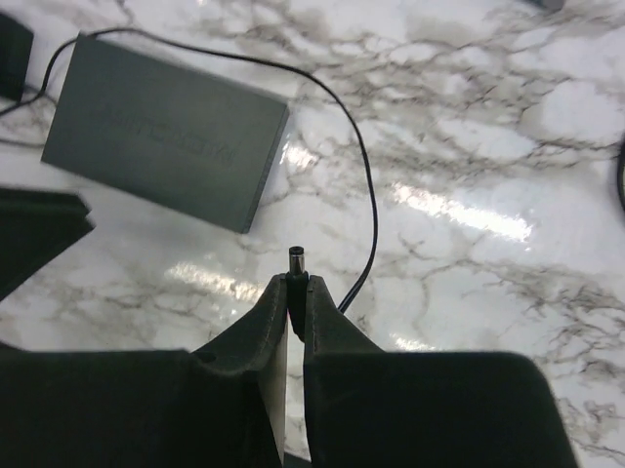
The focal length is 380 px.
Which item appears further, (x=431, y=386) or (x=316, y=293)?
(x=316, y=293)

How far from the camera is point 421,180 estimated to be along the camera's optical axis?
0.293 m

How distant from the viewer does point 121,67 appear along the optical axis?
10.65 inches

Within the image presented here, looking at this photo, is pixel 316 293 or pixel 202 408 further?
pixel 316 293

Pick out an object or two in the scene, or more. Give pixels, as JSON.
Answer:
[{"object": "plug", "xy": [297, 261]}]

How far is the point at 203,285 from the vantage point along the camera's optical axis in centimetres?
30.5

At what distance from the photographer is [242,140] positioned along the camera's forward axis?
271 millimetres

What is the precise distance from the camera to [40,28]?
296 mm

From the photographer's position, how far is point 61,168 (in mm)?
278

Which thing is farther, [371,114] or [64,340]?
[64,340]

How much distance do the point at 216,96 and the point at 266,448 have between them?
0.823ft

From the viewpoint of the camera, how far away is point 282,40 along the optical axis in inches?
11.39

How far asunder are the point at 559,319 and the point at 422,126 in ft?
0.604

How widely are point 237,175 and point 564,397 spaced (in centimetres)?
30.6

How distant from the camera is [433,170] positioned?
0.292 m

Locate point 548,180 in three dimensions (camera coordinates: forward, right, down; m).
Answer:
(0.289, 0.177, -0.042)

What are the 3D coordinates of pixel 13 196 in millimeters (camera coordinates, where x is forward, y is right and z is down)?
(166, -132, -17)

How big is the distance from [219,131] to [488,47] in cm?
20.9
